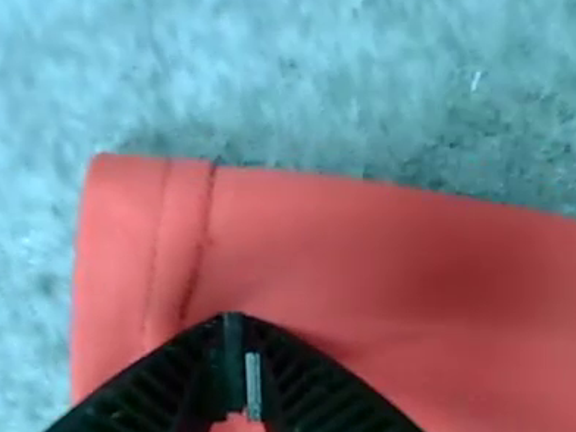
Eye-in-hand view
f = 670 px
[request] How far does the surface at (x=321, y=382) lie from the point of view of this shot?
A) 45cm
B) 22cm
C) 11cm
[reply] C
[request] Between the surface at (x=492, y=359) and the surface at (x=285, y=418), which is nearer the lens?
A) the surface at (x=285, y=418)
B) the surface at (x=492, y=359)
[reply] A
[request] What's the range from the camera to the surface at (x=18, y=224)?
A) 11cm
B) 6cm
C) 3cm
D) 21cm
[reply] A
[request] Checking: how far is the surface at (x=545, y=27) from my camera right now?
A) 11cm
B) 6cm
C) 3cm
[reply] A
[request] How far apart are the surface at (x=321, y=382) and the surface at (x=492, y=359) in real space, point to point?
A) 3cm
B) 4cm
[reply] B
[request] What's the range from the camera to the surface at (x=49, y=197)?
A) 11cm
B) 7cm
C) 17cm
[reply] A
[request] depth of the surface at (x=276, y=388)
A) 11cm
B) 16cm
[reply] A
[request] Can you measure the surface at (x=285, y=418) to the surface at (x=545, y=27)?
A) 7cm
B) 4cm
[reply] A
